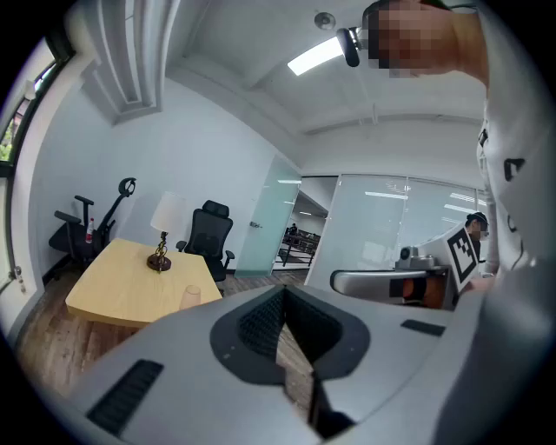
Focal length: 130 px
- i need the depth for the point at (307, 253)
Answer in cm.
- 396.4 cm, roughly.
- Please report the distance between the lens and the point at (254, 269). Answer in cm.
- Estimated at 244.7 cm.
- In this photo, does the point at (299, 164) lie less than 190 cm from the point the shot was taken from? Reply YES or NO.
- NO
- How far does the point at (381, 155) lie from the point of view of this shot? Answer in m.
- Around 1.663 m.
